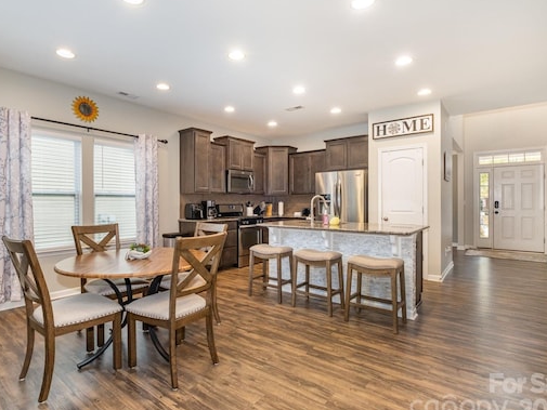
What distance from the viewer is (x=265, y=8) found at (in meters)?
2.45

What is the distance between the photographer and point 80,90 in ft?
13.4

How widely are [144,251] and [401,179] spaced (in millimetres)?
4193

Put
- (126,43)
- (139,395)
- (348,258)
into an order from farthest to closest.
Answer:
(348,258) → (126,43) → (139,395)

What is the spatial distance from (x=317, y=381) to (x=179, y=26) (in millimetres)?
3036

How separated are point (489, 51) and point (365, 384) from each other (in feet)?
11.1

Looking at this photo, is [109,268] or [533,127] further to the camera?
[533,127]

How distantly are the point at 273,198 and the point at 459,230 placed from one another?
4.87m

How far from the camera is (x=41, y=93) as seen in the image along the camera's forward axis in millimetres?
3703

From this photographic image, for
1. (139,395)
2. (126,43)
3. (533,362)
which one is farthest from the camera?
(126,43)

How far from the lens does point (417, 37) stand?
9.75ft

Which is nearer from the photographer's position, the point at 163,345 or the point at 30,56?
the point at 163,345

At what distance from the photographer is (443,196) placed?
16.9ft

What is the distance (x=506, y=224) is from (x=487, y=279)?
364 cm

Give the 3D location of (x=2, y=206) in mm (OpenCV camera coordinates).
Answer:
(-3003, 13, 3241)

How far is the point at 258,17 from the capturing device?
2577 mm

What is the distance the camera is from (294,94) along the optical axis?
4546 millimetres

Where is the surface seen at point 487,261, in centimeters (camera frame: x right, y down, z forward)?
(432, 114, 656)

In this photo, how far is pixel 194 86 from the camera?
406 centimetres

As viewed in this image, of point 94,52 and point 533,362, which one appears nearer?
point 533,362

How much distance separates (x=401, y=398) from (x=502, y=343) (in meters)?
1.42

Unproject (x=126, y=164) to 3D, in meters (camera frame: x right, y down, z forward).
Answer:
(-2.28, -0.62, 4.64)

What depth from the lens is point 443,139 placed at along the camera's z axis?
5141mm
